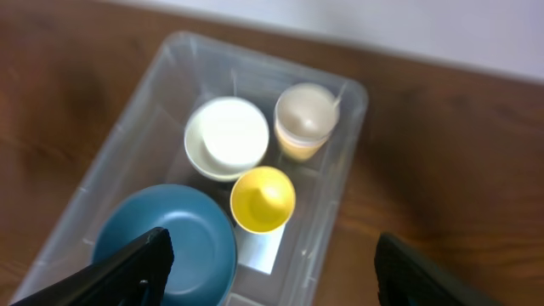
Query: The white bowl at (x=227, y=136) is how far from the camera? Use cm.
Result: 41.0 cm
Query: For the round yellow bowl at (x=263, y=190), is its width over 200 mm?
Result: No
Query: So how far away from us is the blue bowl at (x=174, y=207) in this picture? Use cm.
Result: 37.8 cm
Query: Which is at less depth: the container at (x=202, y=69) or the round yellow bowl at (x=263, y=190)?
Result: The round yellow bowl
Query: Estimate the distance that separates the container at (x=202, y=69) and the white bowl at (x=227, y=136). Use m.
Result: 0.107 m
